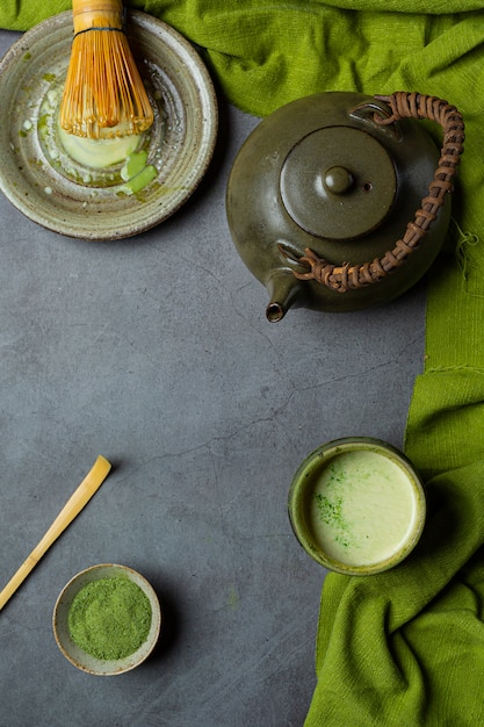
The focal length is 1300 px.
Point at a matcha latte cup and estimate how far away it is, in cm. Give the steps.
Position in the image: (356, 505)
Edge pixels: (317, 448), (397, 562)
Size in the image = √((397 − 317)² + (562 − 448)²) = 139 px
Physical size ≈ 9.2 cm
Distance from the camera = focal length × physical size ÷ size in the image = 1300 × 9.2 ÷ 139 = 86.0 cm
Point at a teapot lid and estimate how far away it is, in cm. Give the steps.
Position in the image: (338, 182)
Edge pixels: (280, 188), (396, 177)
Size in the image = √((396 − 280)² + (188 − 177)²) = 117 px
Physical size ≈ 7.2 cm
Distance from the camera = focal length × physical size ÷ size in the image = 1300 × 7.2 ÷ 117 = 80.0 cm
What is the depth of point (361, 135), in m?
0.809
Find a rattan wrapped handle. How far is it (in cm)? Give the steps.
Position in the image: (427, 203)
Edge pixels: (344, 292), (450, 106)
Size in the image = √((450 − 344)² + (292 − 106)²) = 214 px
Physical size ≈ 13.0 cm
Distance from the camera = focal length × physical size ÷ size in the image = 1300 × 13.0 ÷ 214 = 79.0 cm
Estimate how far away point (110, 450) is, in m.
0.938
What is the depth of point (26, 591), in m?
0.933
